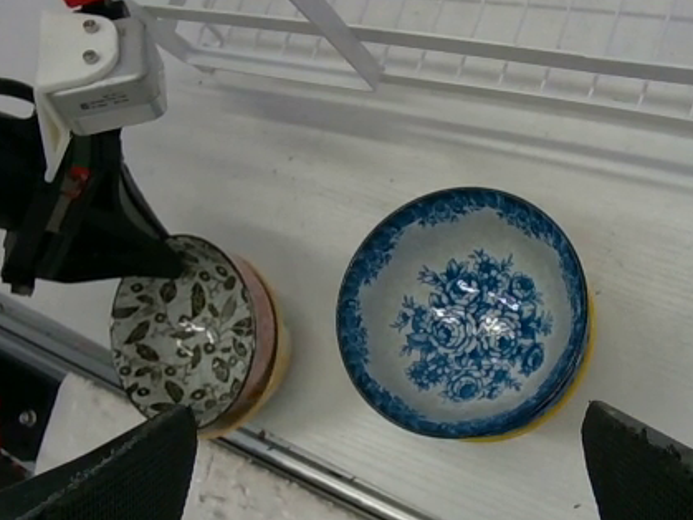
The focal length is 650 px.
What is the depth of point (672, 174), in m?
0.36
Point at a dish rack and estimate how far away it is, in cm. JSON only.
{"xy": [640, 19], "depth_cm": 38.2}
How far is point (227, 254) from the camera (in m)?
0.38
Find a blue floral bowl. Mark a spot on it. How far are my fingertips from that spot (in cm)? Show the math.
Where the fingertips would meet: at (389, 398), depth ≈ 14.9 cm
Blue floral bowl: at (465, 292), depth ≈ 33.5 cm
Ahead = object depth - fingertip depth = 33.5 - 14.9 = 18.6 cm
Right of the fingertips ≈ 3.8 cm
Down from the fingertips ≈ -3.2 cm
Straight-line distance = sqrt(ahead^2 + right^2 + down^2) = sqrt(18.6^2 + 3.8^2 + (-3.2)^2) = 19.3 cm
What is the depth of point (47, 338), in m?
0.54
